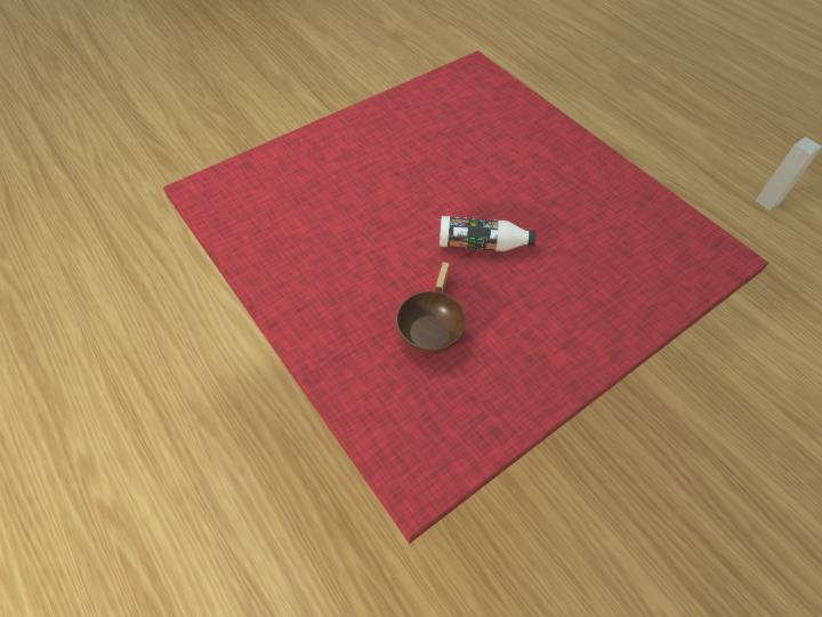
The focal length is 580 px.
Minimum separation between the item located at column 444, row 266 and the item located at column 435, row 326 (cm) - 2.1 centimeters
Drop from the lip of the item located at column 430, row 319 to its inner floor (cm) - 4.1 centimeters
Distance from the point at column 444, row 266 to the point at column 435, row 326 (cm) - 11.3 centimeters
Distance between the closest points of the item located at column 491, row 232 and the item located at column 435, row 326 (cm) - 12.5 centimeters
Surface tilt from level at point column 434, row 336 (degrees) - 0°
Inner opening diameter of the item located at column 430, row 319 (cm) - 11.2 centimeters
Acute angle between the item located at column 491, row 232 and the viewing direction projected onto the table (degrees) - 86°
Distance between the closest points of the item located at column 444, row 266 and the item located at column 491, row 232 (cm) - 4.9 centimeters
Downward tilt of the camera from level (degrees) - 56°
